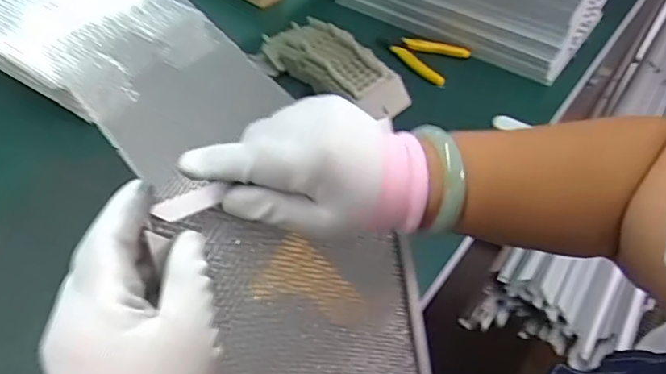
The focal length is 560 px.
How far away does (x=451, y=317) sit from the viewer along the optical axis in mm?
831

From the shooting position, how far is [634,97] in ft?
2.960

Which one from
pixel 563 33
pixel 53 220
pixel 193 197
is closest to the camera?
pixel 193 197

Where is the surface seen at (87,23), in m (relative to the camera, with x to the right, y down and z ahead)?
(-0.303, -0.201, 0.692)

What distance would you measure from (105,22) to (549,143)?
1.849ft

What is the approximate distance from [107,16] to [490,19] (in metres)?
0.480

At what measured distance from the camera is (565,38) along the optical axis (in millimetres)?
665

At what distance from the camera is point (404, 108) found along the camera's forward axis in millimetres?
669

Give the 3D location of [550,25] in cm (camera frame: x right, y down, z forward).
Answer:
(25.7, -19.1, 66.6)

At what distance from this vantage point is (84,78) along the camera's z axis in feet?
2.118

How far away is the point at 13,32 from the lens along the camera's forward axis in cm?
67.8

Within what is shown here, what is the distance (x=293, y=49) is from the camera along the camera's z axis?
0.696m

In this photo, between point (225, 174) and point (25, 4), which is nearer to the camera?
point (225, 174)

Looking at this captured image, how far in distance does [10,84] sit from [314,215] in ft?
1.841

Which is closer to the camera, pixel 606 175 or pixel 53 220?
pixel 606 175

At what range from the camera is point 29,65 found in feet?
2.122

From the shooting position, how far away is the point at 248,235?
0.333 metres

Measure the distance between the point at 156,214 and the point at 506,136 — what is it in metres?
0.229

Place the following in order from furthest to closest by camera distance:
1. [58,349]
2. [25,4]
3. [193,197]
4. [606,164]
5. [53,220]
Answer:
[25,4]
[53,220]
[606,164]
[193,197]
[58,349]

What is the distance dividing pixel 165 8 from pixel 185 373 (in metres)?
0.587

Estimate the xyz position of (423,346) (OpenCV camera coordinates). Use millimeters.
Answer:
(80, 141, 498)

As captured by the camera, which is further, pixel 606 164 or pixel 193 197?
pixel 606 164

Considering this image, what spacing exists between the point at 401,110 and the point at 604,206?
325 millimetres
